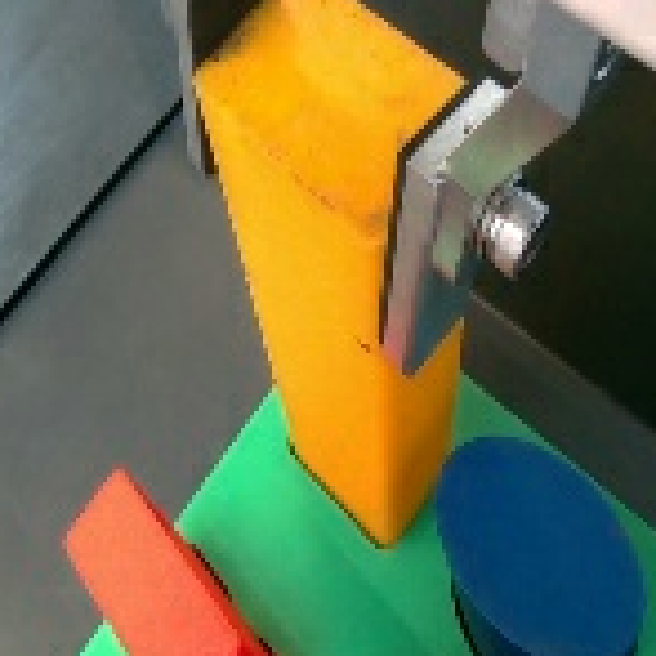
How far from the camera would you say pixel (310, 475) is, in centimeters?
24.0 centimeters
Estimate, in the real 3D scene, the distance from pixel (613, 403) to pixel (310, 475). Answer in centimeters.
12.9 centimeters
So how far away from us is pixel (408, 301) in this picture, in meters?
0.124 meters
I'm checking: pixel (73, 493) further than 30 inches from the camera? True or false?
False
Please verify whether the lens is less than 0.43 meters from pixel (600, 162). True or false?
True
